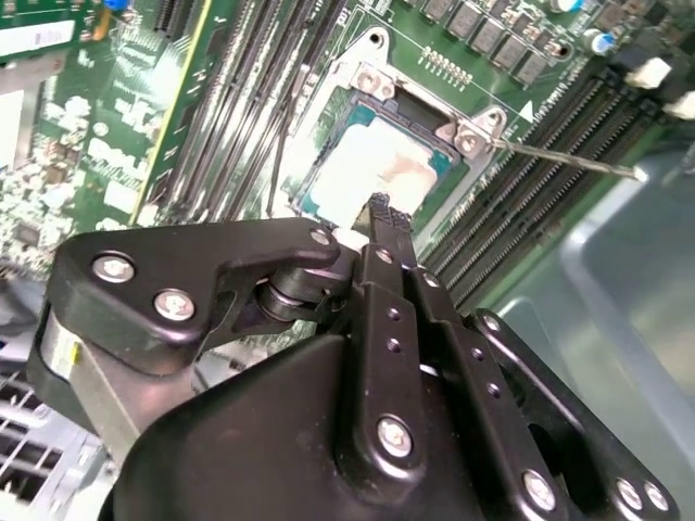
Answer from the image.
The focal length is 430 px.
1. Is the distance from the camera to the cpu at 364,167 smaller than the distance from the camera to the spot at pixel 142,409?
no
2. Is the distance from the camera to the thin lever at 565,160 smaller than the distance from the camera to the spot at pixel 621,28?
yes
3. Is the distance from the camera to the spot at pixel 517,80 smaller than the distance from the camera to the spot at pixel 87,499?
yes
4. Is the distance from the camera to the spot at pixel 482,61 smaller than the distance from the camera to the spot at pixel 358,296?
no
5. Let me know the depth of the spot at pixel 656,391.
about 13.4 cm
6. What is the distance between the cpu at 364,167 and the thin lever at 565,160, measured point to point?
about 7.6 cm
